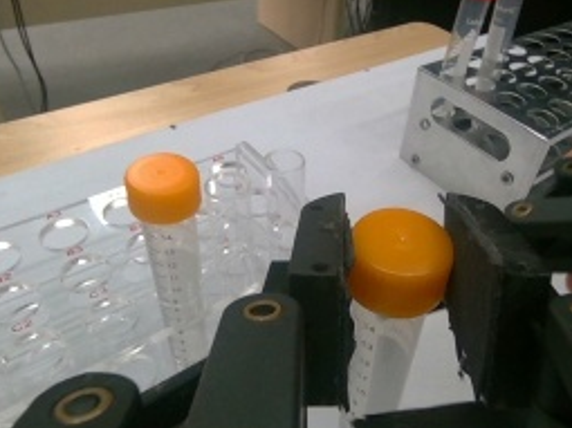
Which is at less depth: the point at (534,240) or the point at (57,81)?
point at (534,240)
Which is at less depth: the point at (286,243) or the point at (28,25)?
point at (286,243)
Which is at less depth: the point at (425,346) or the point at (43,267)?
point at (43,267)
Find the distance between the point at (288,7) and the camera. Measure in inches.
83.3
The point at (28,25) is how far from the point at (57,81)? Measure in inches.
20.7
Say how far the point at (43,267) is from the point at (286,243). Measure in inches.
3.5
